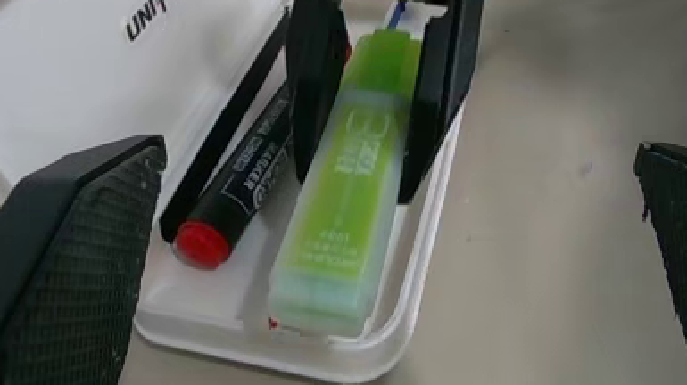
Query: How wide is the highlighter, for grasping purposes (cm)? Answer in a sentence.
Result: I'd say 2.5 centimetres.
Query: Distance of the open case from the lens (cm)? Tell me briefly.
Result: 20.6 centimetres from the camera.
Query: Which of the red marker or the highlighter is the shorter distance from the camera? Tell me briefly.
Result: Going with the highlighter.
